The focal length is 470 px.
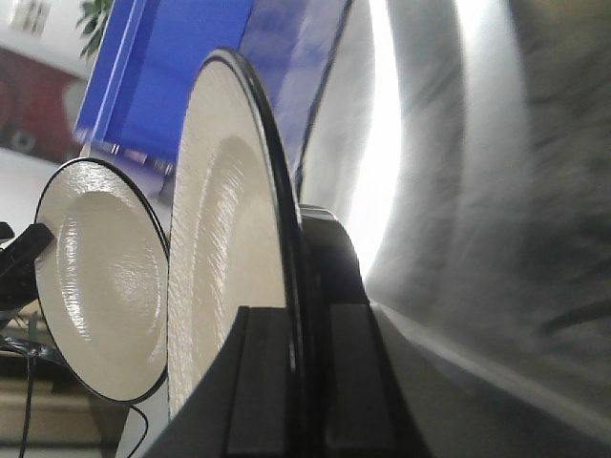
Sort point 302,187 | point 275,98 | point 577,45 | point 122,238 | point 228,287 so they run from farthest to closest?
point 275,98
point 302,187
point 122,238
point 577,45
point 228,287

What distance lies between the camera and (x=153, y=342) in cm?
37.5

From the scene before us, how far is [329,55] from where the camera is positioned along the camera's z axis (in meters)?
0.493

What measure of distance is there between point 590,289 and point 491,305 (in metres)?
0.054

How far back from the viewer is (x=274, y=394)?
0.086m

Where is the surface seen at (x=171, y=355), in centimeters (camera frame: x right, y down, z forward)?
(-7.4, 7.7, 25.9)

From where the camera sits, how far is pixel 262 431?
0.252ft

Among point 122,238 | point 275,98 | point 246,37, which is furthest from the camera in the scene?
point 246,37

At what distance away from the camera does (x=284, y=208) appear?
0.100 m

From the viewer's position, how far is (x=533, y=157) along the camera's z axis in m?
0.265

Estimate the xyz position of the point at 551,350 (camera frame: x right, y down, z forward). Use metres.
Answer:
(0.115, 0.064, 0.223)

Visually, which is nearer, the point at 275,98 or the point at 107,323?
the point at 107,323

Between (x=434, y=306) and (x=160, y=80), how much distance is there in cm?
59.8

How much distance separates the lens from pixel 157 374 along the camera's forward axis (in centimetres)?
35.0

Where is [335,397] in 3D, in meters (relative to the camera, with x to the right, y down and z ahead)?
(0.005, 0.034, 0.087)

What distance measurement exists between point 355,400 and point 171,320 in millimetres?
196

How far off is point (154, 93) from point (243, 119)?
61.4 cm

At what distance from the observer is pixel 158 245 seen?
376mm

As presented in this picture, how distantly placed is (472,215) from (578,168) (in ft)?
0.214

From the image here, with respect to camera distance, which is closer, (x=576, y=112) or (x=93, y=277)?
(x=576, y=112)

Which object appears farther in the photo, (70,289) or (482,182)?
(70,289)

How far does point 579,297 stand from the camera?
8.76 inches

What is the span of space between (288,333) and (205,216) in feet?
0.517
